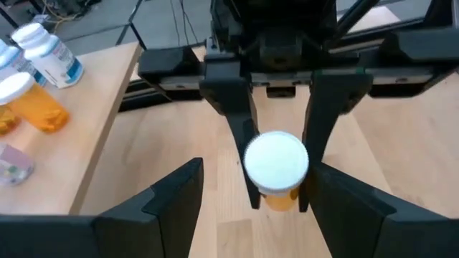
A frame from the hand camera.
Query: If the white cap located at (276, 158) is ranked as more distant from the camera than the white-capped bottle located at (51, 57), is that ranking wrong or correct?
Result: Wrong.
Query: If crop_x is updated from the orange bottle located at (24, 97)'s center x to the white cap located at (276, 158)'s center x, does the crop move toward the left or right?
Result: Right.
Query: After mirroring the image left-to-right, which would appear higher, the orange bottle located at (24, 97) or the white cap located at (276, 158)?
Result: The orange bottle.
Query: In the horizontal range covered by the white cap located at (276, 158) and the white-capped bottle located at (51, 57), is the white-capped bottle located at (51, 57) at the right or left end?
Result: Left.
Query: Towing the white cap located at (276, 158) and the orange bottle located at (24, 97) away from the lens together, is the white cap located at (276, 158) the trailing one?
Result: Yes.
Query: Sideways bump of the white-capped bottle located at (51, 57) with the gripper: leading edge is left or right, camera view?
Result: Left.
